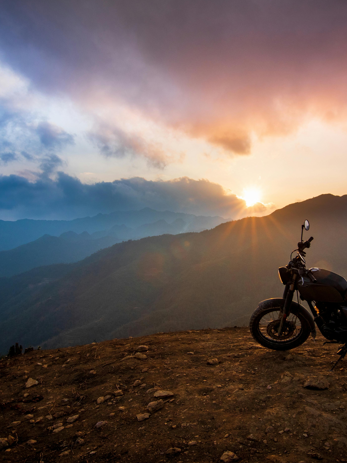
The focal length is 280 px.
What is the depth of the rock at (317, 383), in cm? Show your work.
Opposite edges: (304, 383), (328, 383)
Physical span ≈ 35.4 cm
Apparent span = 328 − 304 = 24 px
Distance from the camera = focal length × physical span / apparent span = 280 × 35.4 / 24 = 413.0 cm
